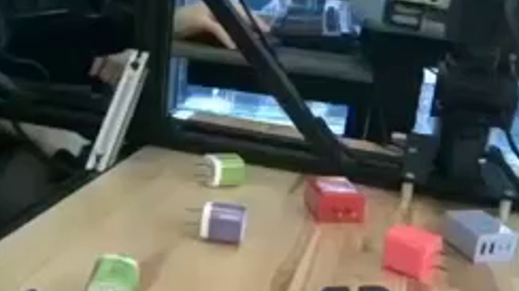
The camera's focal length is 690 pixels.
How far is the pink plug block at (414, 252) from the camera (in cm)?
57.1
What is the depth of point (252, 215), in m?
0.65
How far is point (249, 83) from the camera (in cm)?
105.1
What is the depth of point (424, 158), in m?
0.79
